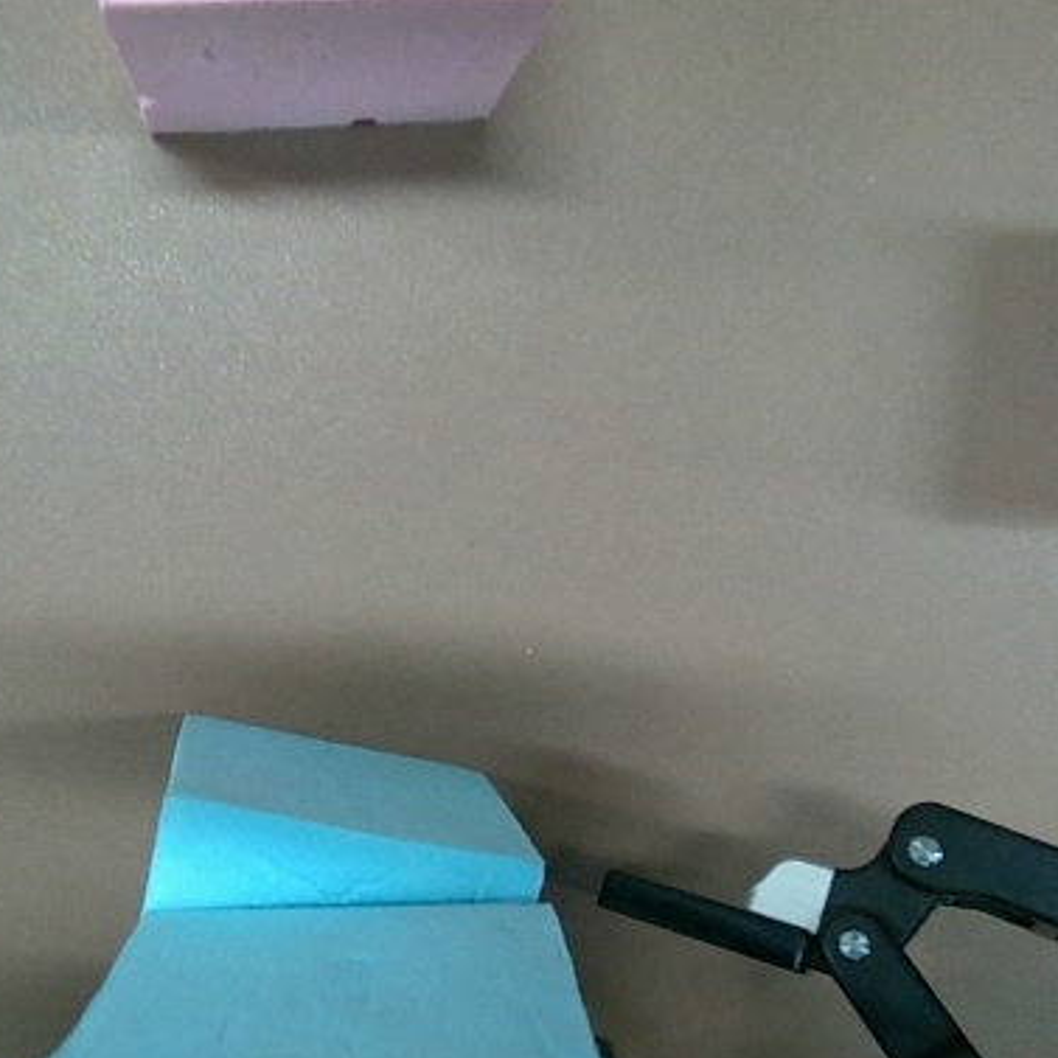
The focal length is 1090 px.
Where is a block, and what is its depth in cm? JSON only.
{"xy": [217, 60], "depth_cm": 16.0}
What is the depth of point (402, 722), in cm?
22.5
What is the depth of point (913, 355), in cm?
22.5
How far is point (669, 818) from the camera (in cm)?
23.8
